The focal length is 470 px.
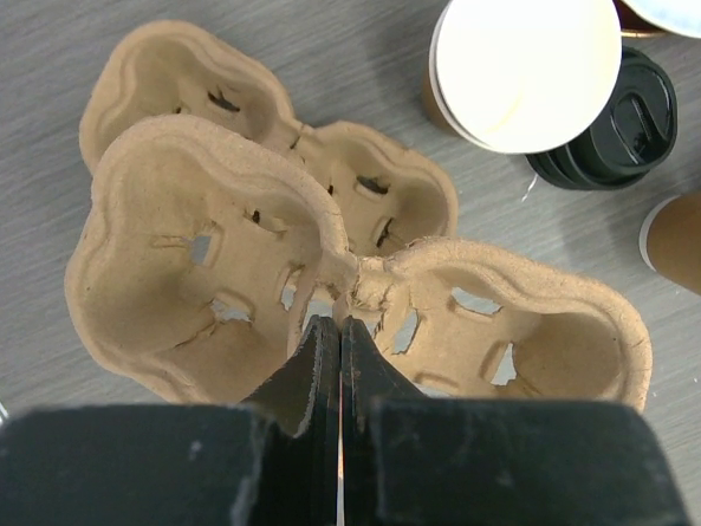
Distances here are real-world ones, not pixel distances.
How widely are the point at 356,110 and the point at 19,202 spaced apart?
0.241 metres

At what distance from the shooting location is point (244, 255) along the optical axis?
19.9cm

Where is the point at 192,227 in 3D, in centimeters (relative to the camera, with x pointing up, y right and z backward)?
(1.5, -6.7, -19.7)

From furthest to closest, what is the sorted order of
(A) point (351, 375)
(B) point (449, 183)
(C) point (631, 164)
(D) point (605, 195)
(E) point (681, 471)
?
(E) point (681, 471)
(D) point (605, 195)
(C) point (631, 164)
(B) point (449, 183)
(A) point (351, 375)

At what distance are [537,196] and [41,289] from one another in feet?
1.192

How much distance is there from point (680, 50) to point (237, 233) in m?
0.331

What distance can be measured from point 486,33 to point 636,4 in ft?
0.420

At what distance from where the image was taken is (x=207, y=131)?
0.531 feet

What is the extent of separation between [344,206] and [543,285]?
0.597 feet

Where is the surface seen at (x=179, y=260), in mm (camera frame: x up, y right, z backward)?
(1, -73, -198)

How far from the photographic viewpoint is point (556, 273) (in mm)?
142

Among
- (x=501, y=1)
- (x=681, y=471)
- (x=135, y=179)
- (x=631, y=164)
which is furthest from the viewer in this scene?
(x=681, y=471)

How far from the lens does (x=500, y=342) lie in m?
0.185

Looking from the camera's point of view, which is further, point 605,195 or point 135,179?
point 605,195

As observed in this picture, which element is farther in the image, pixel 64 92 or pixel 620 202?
pixel 620 202

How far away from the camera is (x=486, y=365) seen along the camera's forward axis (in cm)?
18.7

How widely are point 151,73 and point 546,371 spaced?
25.3 cm

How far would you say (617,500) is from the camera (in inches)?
1.19

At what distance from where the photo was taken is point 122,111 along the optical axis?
0.256 meters

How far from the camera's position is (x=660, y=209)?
1.106ft

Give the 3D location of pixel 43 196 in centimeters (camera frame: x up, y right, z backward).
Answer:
(4.6, -21.2, -31.7)

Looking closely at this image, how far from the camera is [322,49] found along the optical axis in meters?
0.308
